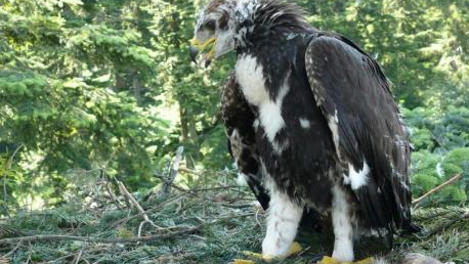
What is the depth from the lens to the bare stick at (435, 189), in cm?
417.8
